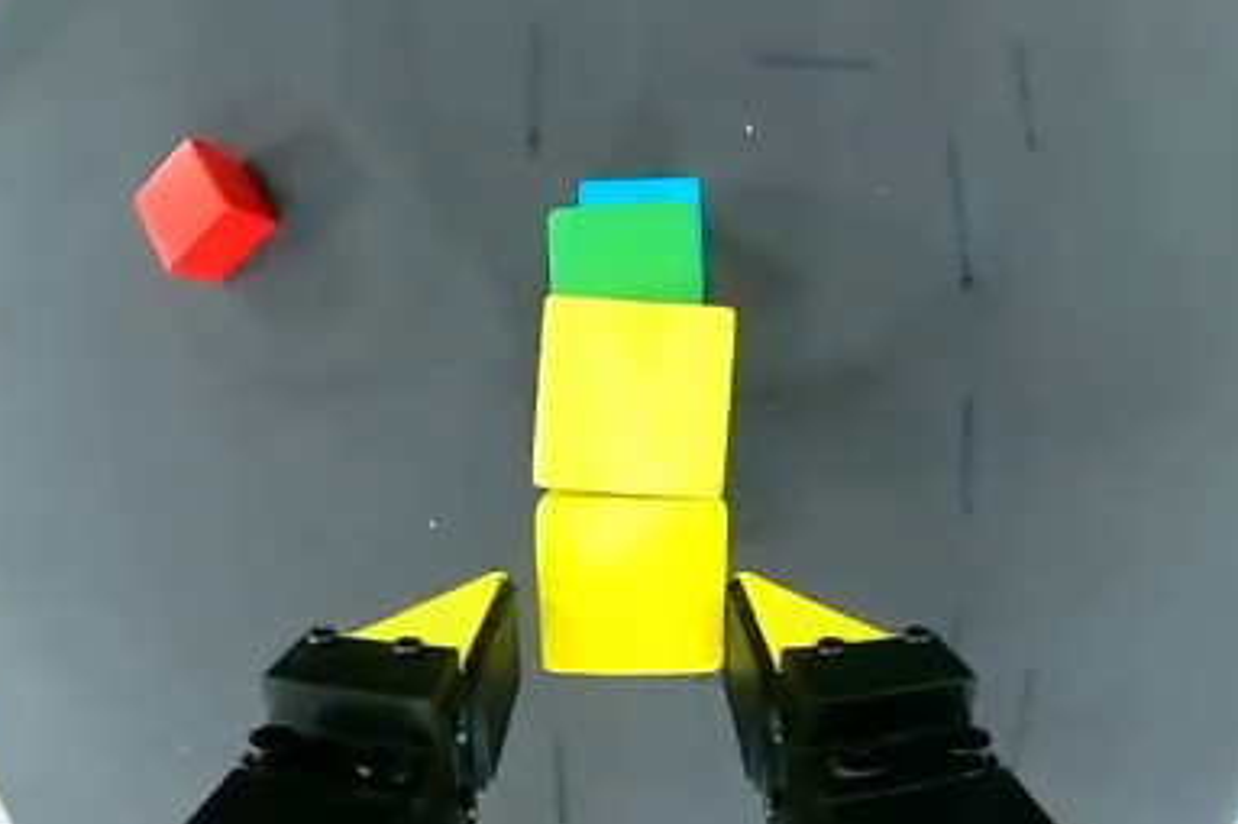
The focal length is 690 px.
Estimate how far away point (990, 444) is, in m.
0.19
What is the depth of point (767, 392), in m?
0.19
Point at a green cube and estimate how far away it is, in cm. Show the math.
Location: (628, 247)
Edge pixels: (551, 253), (699, 253)
Size in the image = 699 - 551 = 148 px
True size ≈ 3.0 cm
Distance = focal length * true size / size in the image = 690 * 3.0 / 148 = 14.0 cm
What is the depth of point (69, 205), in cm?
19.6
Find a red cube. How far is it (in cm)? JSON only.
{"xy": [205, 211], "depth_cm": 16.5}
